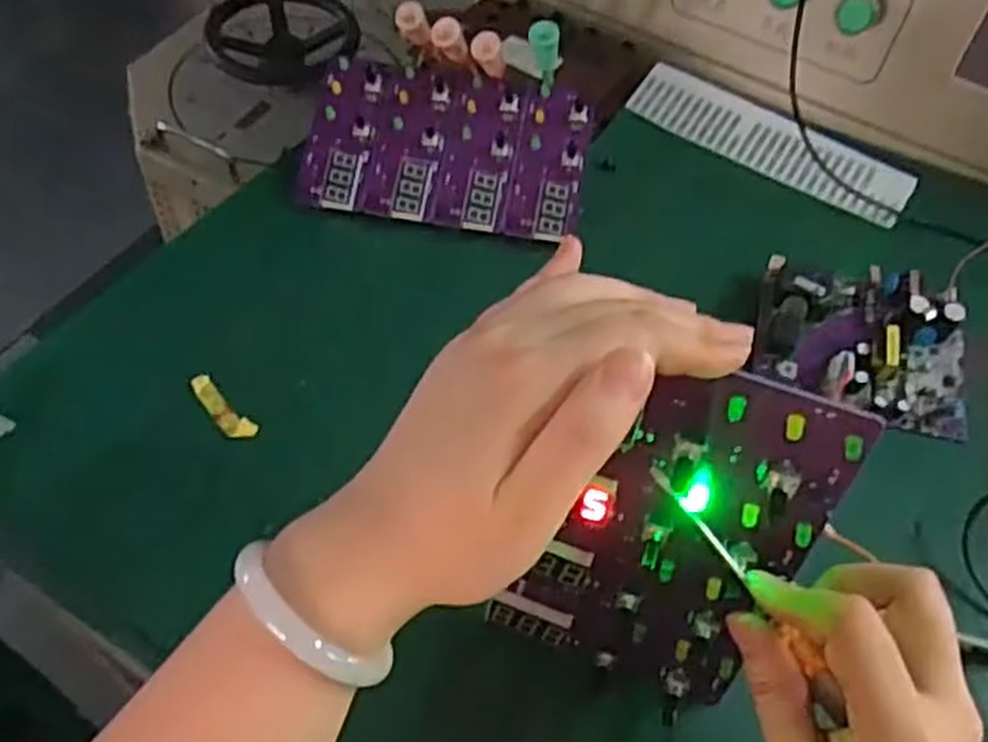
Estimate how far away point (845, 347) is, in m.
0.516
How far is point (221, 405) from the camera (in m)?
0.495
